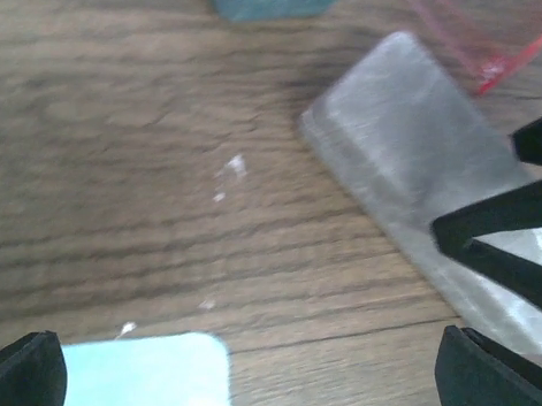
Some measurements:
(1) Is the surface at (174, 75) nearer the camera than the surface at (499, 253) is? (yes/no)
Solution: No
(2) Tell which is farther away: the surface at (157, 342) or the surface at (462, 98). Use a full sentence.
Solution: For the surface at (157, 342) versus the surface at (462, 98), the deeper object is the surface at (462, 98).
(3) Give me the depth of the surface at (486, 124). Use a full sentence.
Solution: The camera's distance to the surface at (486, 124) comes out to 22.3 cm.
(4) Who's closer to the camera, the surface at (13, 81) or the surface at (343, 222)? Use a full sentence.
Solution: When the surface at (13, 81) and the surface at (343, 222) are compared by distance to the camera, the closer is the surface at (13, 81).
